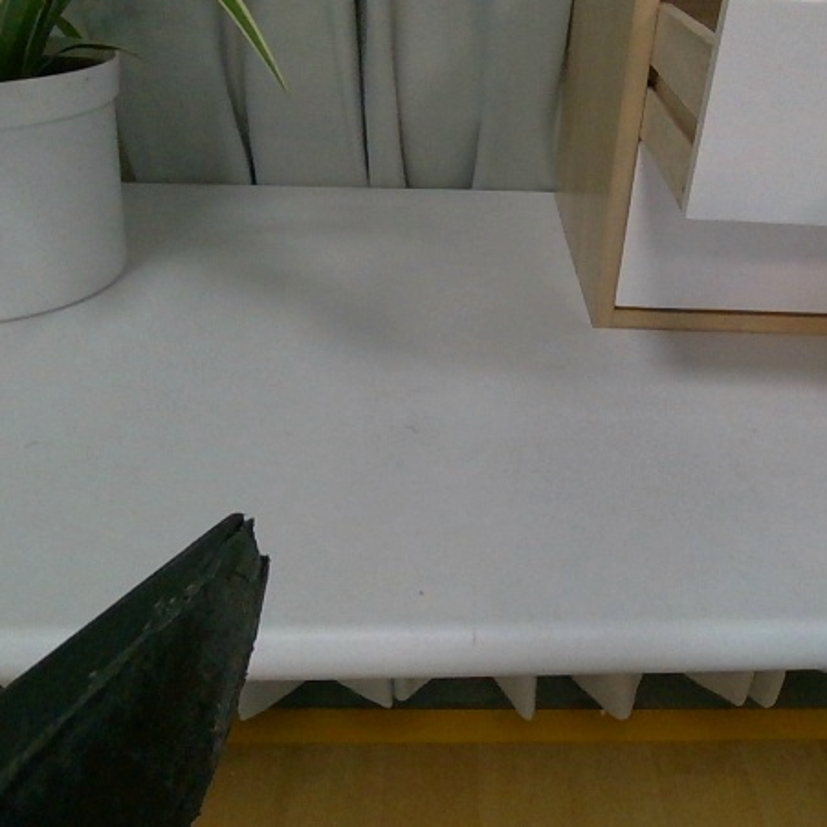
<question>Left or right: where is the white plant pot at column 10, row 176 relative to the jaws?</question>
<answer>left</answer>
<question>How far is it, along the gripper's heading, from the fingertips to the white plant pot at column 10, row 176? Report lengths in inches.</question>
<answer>12.5 in</answer>
